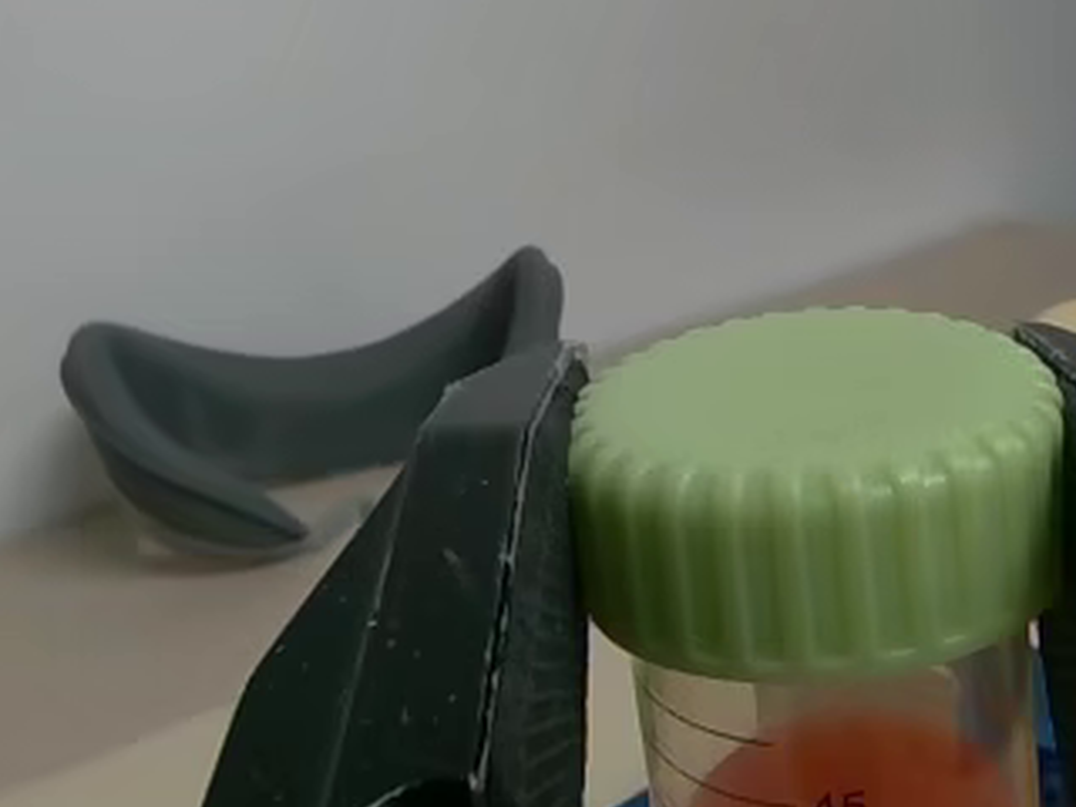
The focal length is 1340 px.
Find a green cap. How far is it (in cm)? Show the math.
Location: (815, 492)
Edge pixels: (573, 495), (1054, 495)
Span in the image = 1054 - 573 = 481 px
Physical span ≈ 3.0 cm
Depth = focal length * physical span / span in the image = 1340 * 3.0 / 481 = 8.4 cm
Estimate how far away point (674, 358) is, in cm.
10.4
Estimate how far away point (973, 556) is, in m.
0.080
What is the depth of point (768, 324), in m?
0.111
